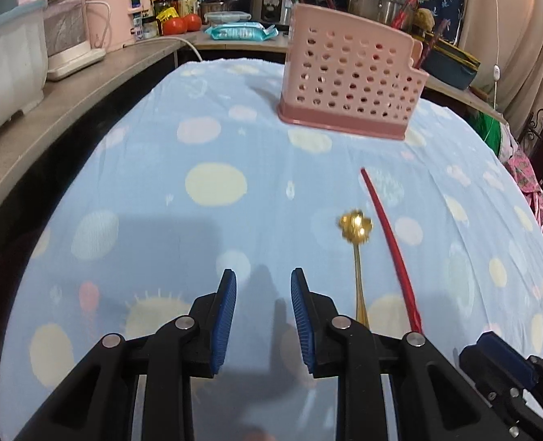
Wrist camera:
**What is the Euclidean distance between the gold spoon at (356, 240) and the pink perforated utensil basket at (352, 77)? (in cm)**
around 18.6 cm

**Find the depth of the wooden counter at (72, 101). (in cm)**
around 22.8 cm

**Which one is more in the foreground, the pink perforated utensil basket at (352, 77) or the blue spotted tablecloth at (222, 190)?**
the blue spotted tablecloth

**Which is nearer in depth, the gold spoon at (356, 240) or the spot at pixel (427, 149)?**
the gold spoon at (356, 240)

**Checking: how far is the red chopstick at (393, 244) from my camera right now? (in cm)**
around 18.6 cm

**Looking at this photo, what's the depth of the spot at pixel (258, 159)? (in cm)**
around 23.3 cm

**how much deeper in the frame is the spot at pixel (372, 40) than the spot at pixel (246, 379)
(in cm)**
around 8.1 cm

